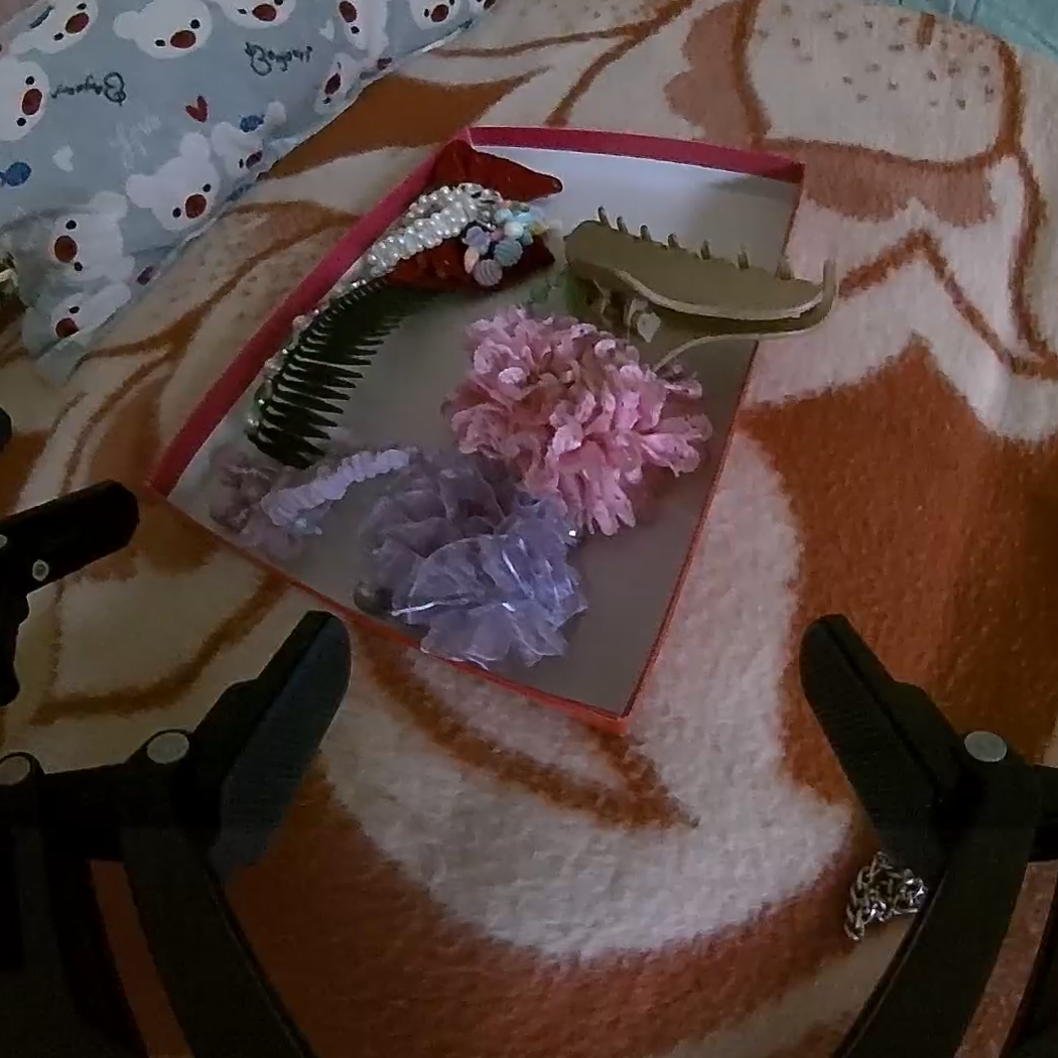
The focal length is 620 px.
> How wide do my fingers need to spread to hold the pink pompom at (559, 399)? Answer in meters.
Around 0.078 meters, I'd say.
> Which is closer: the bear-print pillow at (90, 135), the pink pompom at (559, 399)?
The pink pompom.
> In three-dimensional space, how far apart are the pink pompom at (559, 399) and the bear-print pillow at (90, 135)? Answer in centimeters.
They're about 37.2 centimeters apart.
